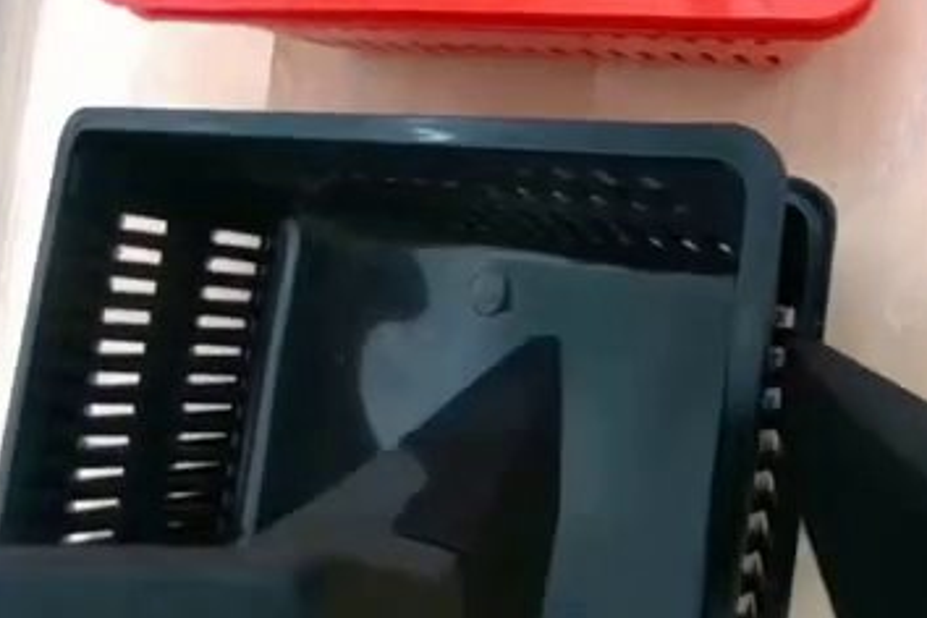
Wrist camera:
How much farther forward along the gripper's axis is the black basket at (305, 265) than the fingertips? approx. 3.3 in
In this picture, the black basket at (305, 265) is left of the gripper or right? left
